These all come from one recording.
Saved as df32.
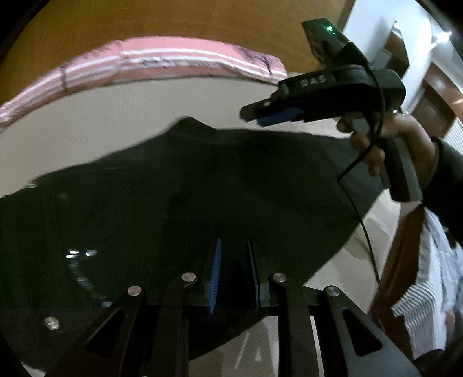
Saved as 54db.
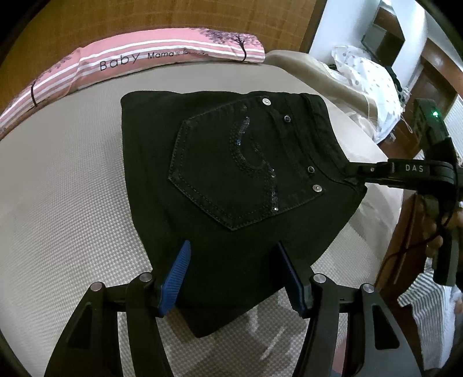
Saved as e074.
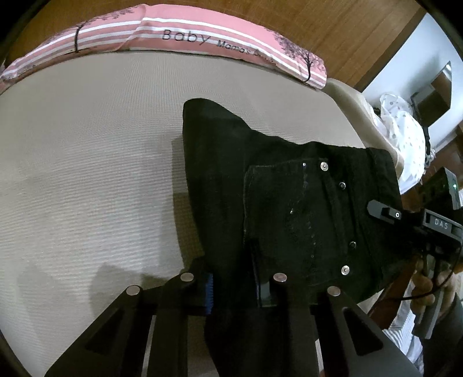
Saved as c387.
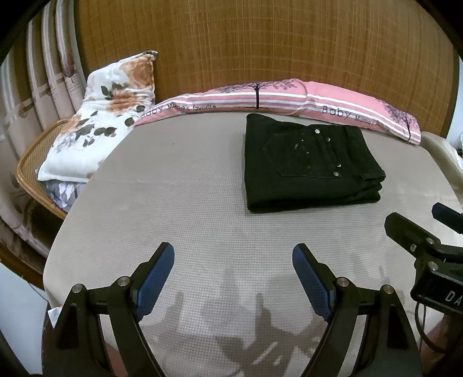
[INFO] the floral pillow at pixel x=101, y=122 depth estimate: 0.489 meters.
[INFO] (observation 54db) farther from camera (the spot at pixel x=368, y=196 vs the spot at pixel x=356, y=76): The spot at pixel x=356, y=76.
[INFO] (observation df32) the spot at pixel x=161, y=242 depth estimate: 0.133 meters.
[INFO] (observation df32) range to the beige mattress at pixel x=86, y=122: 0.196 meters.
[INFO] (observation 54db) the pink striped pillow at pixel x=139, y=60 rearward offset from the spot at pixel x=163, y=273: 0.202 meters.
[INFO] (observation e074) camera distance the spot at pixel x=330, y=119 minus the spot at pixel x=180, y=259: 0.255 meters.
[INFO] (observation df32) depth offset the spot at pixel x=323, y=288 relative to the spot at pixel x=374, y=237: -0.073 meters.
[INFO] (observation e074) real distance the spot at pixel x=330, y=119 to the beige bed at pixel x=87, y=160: 0.511 meters.
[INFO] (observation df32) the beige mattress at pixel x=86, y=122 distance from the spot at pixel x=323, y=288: 0.396 meters.
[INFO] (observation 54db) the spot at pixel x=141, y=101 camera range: 0.140 meters.
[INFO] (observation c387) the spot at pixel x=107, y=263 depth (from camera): 0.212 meters.
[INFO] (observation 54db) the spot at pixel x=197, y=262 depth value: 0.111 meters.
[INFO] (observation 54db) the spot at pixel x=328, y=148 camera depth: 0.191 meters.
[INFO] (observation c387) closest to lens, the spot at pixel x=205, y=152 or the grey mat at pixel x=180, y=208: The grey mat at pixel x=180, y=208.
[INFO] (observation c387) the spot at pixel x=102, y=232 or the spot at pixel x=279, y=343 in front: The spot at pixel x=279, y=343.
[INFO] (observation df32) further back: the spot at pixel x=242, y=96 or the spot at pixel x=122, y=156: The spot at pixel x=242, y=96.
